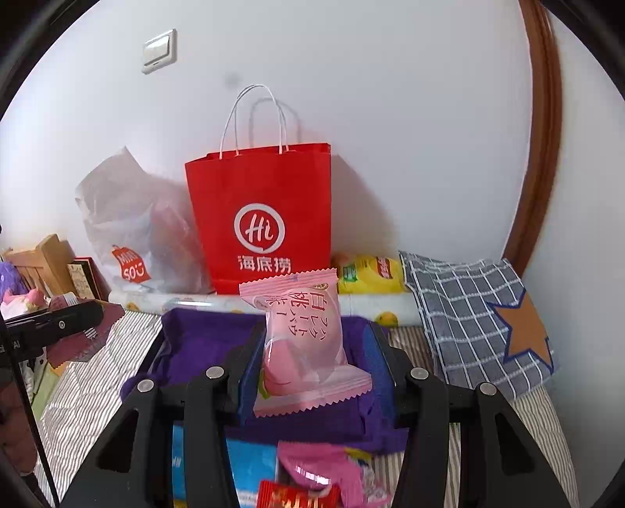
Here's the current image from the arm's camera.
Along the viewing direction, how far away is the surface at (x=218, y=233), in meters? About 0.373m.
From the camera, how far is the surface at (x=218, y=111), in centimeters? Roughly 34.2cm.
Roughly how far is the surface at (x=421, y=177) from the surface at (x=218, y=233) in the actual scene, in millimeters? It comes to 380mm.
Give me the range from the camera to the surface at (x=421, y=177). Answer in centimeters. About 40.7cm.
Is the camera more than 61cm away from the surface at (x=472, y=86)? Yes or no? No
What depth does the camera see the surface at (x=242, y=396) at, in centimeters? About 6.5cm.
